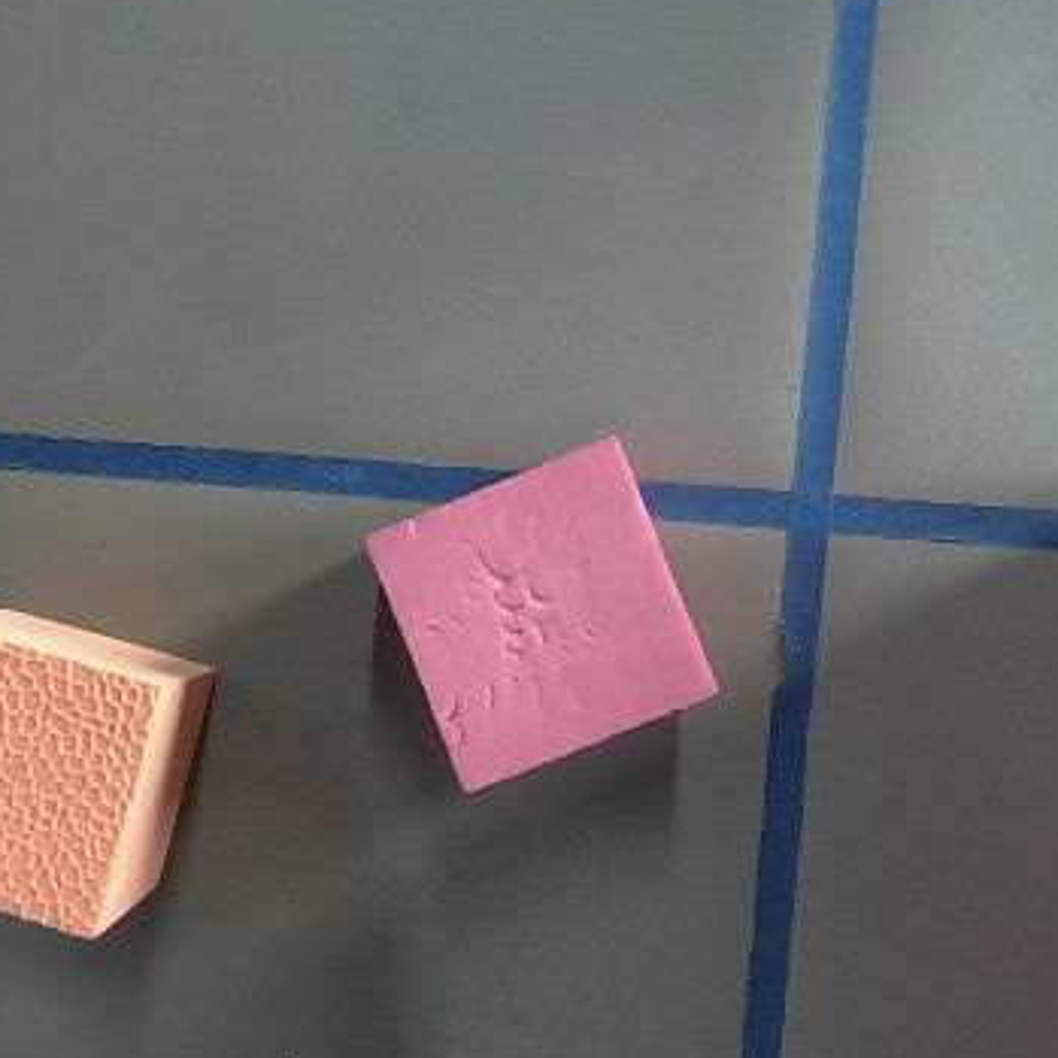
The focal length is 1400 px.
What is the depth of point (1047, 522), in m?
0.352
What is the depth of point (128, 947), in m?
0.375
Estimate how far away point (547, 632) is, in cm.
30.7
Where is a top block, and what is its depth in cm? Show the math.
Location: (535, 595)
Endpoints: (491, 487), (593, 743)
Size in the image = √((593 − 491)² + (743 − 487)²) = 276 px
Real size ≈ 6.0 cm
Depth = focal length × real size / size in the image = 1400 × 6.0 / 276 = 30.4 cm
